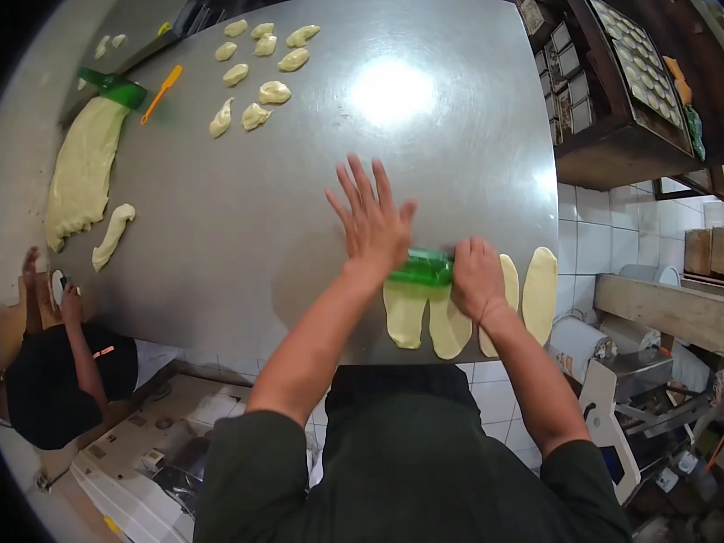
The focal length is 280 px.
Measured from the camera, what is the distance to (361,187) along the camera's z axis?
15.35 inches

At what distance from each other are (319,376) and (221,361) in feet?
3.395

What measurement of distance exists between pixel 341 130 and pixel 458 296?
36.5 centimetres

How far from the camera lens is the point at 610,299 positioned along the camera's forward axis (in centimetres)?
110.4

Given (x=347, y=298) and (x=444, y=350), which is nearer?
(x=347, y=298)

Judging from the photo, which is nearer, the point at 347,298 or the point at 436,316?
the point at 347,298

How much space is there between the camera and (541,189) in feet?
1.444

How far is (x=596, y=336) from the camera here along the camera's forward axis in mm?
928

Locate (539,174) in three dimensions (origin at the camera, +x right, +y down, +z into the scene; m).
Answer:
(0.341, -0.193, 0.438)

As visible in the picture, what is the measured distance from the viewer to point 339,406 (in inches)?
20.70

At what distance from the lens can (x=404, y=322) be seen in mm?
488

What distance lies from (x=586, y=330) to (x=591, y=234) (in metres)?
0.585

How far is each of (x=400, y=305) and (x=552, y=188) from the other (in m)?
0.383

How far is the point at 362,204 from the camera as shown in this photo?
39.4cm

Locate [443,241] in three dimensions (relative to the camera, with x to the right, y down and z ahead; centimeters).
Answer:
(14.5, -5.4, 48.1)

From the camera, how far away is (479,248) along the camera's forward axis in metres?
0.416

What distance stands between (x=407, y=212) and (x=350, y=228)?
3.46 inches

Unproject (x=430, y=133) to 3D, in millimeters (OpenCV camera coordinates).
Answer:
(121, -256, 457)

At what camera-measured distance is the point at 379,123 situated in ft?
1.529

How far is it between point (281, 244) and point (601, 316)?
174.1 cm

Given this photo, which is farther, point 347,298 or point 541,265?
point 541,265
